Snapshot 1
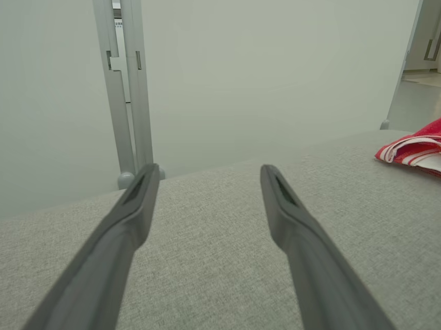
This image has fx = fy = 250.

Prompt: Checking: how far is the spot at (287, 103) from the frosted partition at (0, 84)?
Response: 662 millimeters

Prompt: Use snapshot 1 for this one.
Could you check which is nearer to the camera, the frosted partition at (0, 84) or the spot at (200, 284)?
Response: the spot at (200, 284)

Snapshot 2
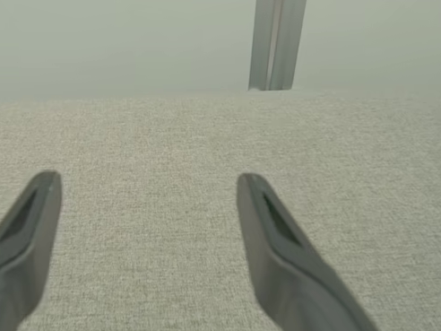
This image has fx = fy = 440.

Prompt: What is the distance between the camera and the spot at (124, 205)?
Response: 293 millimeters

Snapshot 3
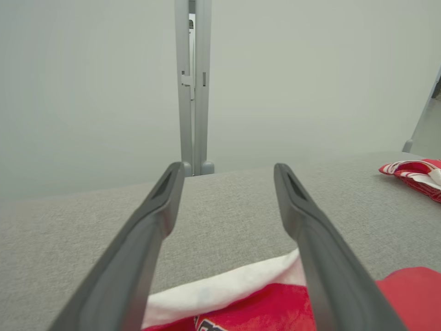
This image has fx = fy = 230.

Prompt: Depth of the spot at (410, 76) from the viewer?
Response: 795 millimeters

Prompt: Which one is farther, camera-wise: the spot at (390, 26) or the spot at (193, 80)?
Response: the spot at (390, 26)

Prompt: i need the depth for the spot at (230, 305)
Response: 152 millimeters

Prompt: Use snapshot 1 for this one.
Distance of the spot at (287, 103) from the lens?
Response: 730 millimeters

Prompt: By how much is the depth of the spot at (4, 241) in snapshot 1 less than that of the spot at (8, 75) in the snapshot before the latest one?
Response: 514 millimeters

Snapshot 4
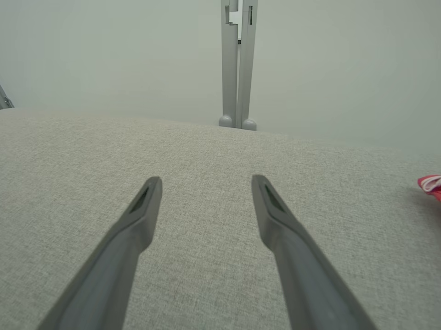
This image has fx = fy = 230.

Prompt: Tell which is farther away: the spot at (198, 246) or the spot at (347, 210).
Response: the spot at (347, 210)

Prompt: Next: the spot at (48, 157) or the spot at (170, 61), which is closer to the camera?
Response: the spot at (48, 157)

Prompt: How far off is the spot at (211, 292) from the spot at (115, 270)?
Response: 109 millimeters

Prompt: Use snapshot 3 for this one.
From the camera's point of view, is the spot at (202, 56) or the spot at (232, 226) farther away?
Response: the spot at (202, 56)

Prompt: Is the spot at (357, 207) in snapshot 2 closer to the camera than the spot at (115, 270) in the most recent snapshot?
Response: no

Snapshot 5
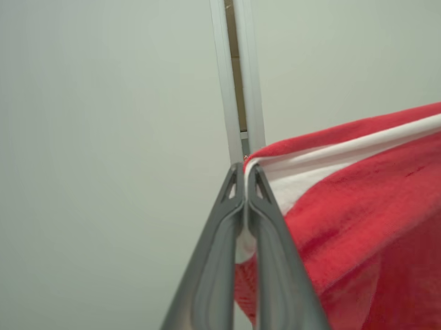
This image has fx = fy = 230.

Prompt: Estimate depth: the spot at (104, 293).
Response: 477 millimeters

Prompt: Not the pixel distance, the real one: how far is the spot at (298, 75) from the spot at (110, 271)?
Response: 566 millimeters

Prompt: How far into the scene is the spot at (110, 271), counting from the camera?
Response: 474 millimeters

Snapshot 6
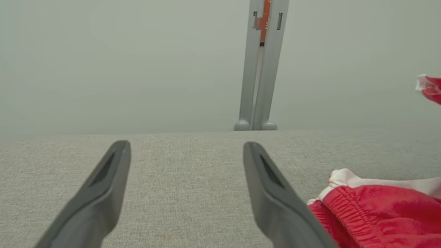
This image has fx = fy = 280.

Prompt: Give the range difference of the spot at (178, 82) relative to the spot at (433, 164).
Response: 307 millimeters

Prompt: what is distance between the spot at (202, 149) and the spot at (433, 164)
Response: 278 millimeters

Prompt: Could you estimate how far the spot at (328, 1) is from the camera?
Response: 643 millimeters

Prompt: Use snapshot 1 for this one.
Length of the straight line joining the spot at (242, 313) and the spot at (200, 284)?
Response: 32 millimeters

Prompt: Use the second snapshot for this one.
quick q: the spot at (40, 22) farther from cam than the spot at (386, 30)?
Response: no

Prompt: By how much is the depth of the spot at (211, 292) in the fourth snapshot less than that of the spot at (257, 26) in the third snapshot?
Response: 402 millimeters

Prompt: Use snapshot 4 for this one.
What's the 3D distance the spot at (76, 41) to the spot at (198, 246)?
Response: 769 millimeters

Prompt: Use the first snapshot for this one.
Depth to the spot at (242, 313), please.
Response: 150 millimeters

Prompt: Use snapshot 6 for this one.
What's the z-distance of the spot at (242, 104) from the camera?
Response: 733 millimeters

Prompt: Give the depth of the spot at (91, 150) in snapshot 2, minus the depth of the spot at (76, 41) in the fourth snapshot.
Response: -291 millimeters

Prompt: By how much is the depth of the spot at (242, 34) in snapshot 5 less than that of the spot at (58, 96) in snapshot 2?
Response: 328 millimeters

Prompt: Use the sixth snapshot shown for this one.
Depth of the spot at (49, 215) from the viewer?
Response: 241 millimeters

